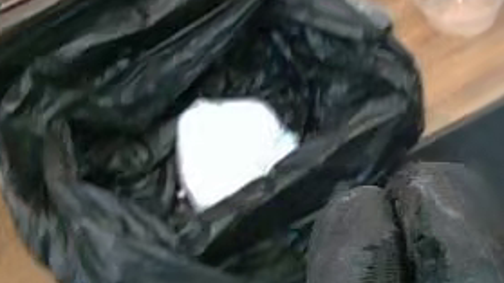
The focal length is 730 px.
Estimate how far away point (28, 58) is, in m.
0.884
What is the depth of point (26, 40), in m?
0.877
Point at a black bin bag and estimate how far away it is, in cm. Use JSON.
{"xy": [223, 22], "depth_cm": 92.2}
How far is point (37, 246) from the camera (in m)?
0.750
